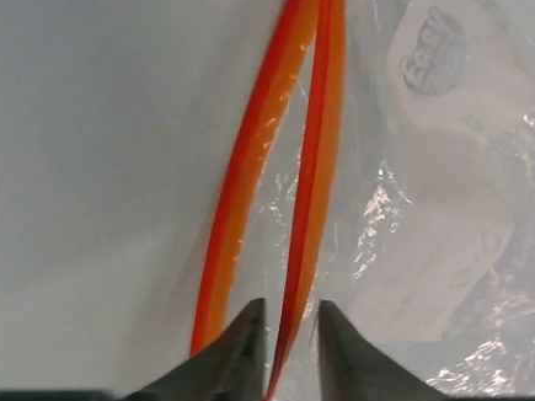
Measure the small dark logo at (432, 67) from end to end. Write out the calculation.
Physical span ≈ 3.2 cm
Endpoints: (418, 93), (456, 23)
Span in pixels = √((456 − 418)² + (93 − 23)²) = 80 px
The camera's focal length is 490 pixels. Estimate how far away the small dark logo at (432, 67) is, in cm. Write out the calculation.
Distance from the camera = focal length × physical span / span in pixels = 490 × 3.2 / 80 = 19.6 cm
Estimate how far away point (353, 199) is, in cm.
21.7
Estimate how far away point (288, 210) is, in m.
0.196
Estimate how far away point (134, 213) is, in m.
0.170
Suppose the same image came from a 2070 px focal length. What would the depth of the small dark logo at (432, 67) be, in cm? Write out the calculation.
Distance from the camera = focal length × physical span / span in pixels = 2070 × 3.2 / 80 = 82.8 cm
